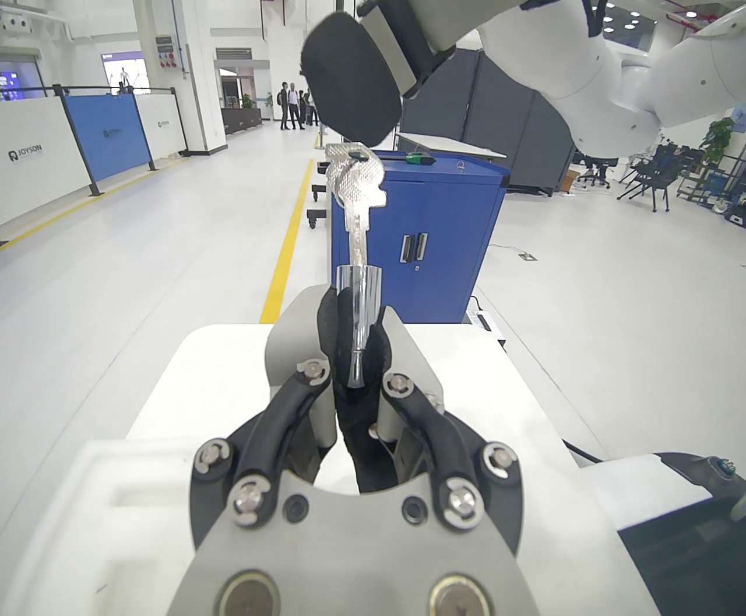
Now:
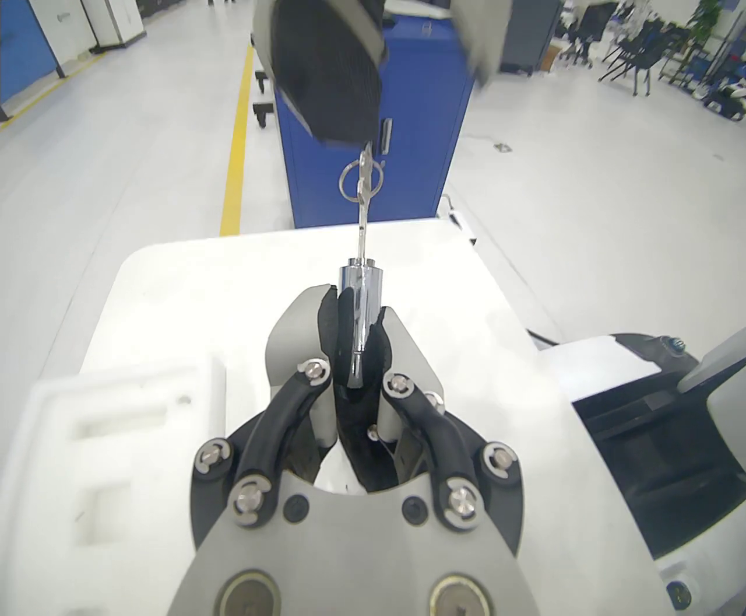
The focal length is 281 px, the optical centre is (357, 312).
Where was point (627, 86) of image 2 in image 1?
[645, 203]
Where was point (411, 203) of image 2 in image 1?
[441, 308]
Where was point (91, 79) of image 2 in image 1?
[176, 175]
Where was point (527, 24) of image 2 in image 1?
[546, 154]
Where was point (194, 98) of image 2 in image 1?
[259, 200]
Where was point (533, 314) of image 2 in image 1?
[570, 424]
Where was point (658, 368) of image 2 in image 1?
[709, 494]
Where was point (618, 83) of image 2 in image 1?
[636, 201]
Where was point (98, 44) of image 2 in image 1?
[187, 149]
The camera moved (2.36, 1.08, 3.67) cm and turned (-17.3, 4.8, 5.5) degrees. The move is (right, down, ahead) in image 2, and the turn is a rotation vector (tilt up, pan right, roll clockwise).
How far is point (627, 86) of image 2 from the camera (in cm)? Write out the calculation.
Match in image 1: (645, 203)
Lens distortion: too large to triangulate
Depth by eye ≈ 370.2 cm
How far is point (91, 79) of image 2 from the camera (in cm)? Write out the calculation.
Match in image 1: (176, 175)
Lens distortion: too large to triangulate
Depth by eye ≈ 295.7 cm
